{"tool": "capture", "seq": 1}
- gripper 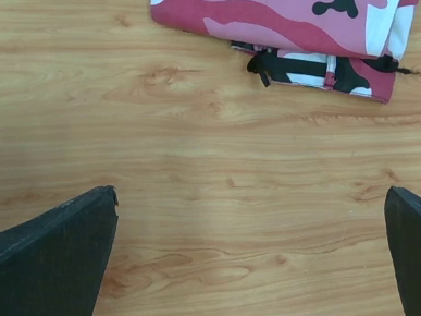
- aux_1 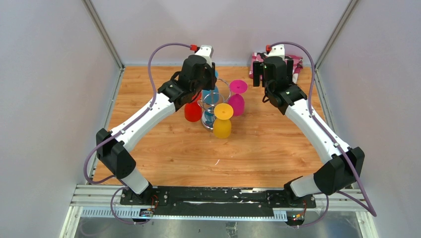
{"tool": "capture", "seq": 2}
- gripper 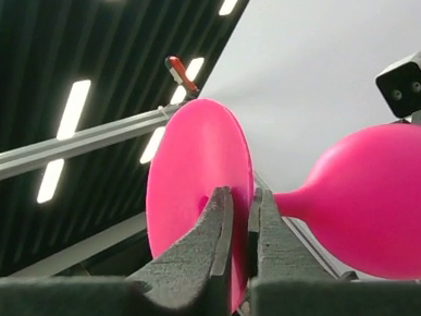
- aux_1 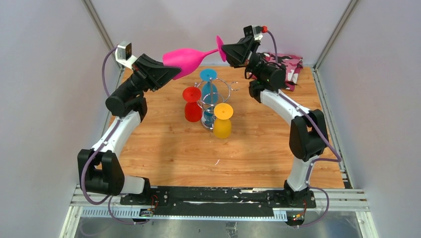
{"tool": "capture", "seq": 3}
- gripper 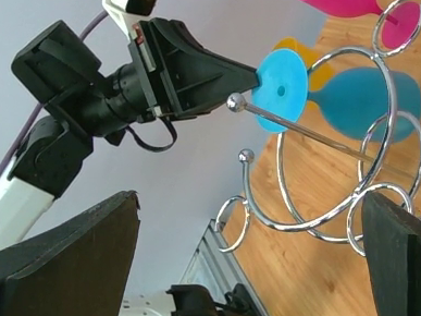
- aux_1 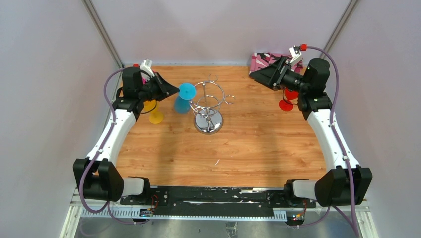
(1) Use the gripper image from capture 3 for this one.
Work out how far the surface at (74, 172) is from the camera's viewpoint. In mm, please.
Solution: 524 mm
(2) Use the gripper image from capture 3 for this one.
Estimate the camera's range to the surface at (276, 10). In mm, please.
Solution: 879 mm
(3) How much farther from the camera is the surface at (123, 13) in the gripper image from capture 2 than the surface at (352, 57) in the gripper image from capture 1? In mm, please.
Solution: 2049 mm
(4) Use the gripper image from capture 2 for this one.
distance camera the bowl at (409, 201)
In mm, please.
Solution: 178 mm
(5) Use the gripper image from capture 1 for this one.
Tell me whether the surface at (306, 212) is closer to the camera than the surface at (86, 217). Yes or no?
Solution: no
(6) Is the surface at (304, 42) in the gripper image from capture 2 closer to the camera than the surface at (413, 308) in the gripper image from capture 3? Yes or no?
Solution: no
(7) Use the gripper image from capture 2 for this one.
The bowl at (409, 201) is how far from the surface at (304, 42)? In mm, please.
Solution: 686 mm
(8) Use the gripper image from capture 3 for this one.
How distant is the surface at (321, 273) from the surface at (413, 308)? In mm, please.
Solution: 580 mm
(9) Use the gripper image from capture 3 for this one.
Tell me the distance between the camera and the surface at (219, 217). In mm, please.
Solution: 993 mm
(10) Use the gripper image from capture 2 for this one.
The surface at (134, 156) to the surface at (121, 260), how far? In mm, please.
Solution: 1152 mm
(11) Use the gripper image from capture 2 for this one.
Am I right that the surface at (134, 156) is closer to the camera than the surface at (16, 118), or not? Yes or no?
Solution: no
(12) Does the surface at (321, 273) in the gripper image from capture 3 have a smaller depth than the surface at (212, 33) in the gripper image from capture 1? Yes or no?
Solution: no
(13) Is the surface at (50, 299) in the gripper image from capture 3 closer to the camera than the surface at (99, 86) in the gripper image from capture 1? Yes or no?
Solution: yes
